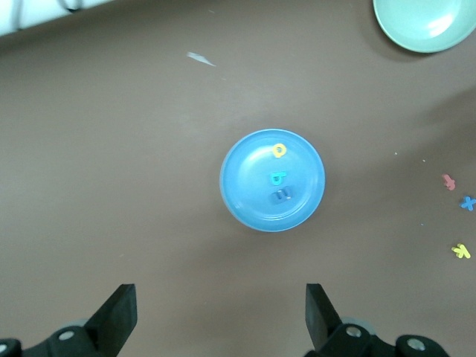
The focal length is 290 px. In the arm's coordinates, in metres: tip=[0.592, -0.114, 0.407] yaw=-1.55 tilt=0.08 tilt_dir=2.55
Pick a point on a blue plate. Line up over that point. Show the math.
Blue plate: pixel (271, 175)
Going straight down, the gripper lands at: (244, 182)
Error right in the image ≈ 0.053 m
Error up in the image ≈ 0.014 m
Image right, in the arm's axes = (cos(yaw), sin(yaw)) = (cos(-1.55), sin(-1.55)) = (0.021, -1.000)
Image up, in the arm's axes = (-sin(yaw), cos(yaw)) = (1.000, 0.021)
Move = error right × image right + error up × image up = 0.053 × (0.021, -1.000) + 0.014 × (1.000, 0.021) = (0.015, -0.053) m
Target = tip + move = (0.592, -0.114) + (0.015, -0.053) = (0.607, -0.167) m
Length of the move = √(0.015² + (-0.053)²) = 0.055 m
Already lined up (within 0.02 m)? 0.055 ≥ 0.02, so no
